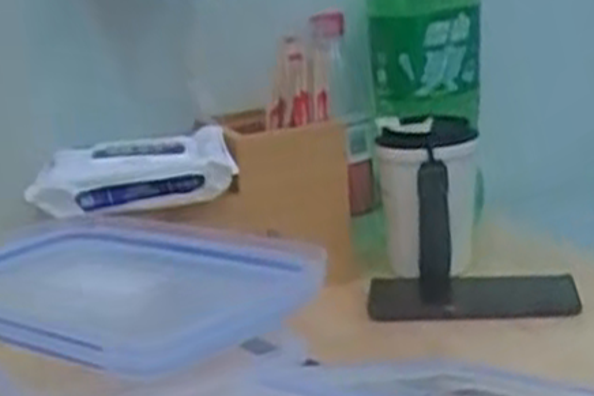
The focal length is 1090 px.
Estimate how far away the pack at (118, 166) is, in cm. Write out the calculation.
Edges: (24, 194), (234, 159)
Actual size ≈ 18.1 cm
Size in pixels = sqrt((234 - 24)^2 + (194 - 159)^2) = 213 px
Depth = focal length * actual size / size in pixels = 1090 * 18.1 / 213 = 92.6 cm
